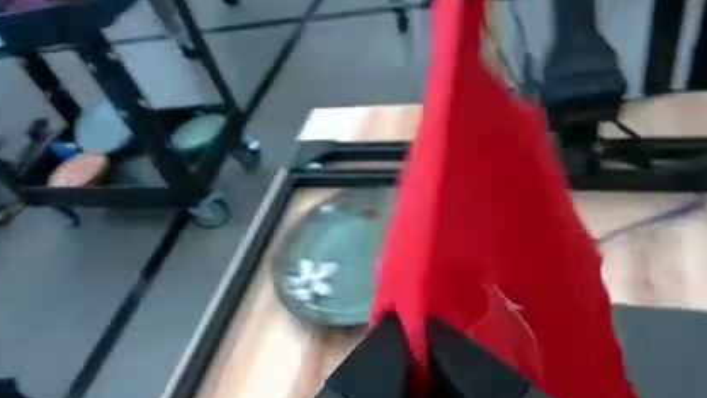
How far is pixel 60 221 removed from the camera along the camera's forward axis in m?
2.331

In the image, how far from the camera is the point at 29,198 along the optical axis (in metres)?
2.188

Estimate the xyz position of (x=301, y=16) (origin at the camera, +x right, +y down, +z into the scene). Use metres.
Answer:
(-0.288, -1.020, 3.171)

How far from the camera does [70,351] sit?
176.4cm

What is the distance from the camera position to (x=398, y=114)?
86.5 cm

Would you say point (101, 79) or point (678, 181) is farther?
point (101, 79)

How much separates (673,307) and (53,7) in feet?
5.051

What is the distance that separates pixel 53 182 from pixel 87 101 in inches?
25.71

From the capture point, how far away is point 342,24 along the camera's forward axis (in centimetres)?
296.4

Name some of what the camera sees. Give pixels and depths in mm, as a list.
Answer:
- plate (320,271): 657 mm

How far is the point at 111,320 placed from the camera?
1.814 metres

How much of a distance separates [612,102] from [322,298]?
372 mm

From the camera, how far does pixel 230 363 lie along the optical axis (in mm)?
608

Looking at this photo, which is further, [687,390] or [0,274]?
[0,274]

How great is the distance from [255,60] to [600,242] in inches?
101.35

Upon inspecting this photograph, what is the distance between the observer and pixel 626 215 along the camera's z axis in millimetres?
608

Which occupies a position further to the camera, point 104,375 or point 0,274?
point 0,274

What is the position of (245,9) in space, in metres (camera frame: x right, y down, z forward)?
(-0.653, -1.147, 3.441)
